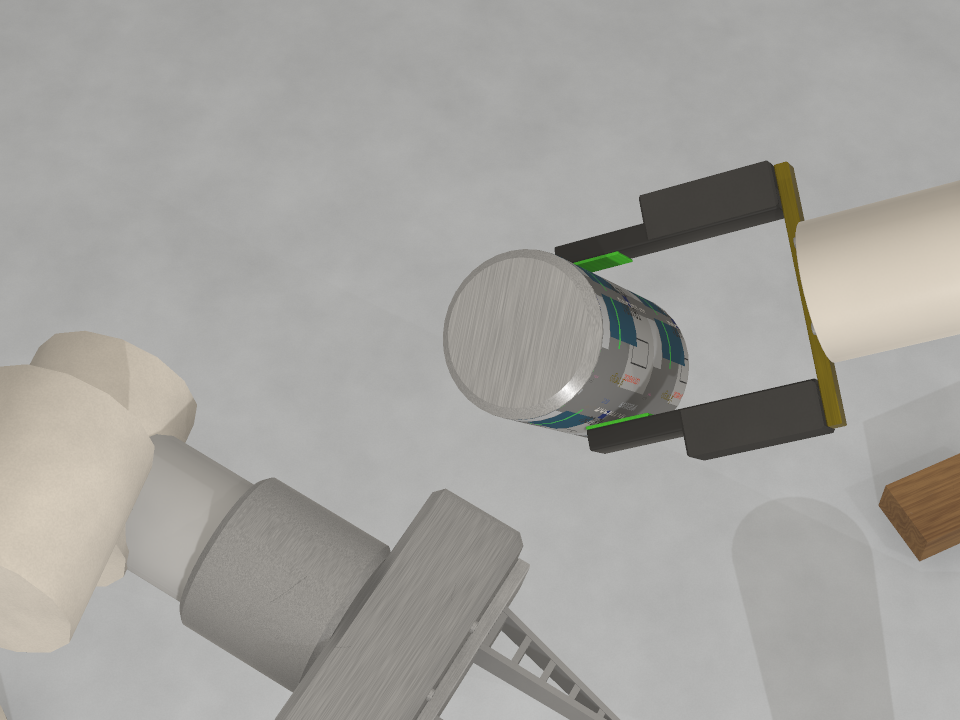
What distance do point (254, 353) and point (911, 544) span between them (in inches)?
15.90

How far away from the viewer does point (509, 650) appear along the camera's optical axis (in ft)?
3.118

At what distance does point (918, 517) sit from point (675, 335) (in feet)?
0.968

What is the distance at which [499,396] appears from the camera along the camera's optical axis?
2.194 ft

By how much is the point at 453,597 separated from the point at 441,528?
0.100 ft

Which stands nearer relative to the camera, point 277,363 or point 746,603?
point 746,603

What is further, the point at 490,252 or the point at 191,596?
the point at 490,252

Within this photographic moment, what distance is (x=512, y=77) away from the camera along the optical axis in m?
1.217

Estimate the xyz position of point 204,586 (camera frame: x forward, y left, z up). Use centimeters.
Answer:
(67.1, 10.5, -8.7)

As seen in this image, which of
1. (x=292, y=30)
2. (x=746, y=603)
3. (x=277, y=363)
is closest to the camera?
(x=746, y=603)

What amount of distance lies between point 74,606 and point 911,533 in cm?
53.8

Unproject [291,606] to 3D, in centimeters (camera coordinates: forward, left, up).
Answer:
(66.4, 7.1, -9.3)

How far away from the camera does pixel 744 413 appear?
68.2 centimetres

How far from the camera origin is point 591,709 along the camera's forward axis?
2.281 ft

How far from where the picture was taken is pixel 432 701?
67.2 cm

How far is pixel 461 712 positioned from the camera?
0.928m

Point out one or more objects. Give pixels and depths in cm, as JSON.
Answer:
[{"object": "can", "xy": [560, 345], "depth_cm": 66.1}]

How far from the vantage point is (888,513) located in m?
1.001
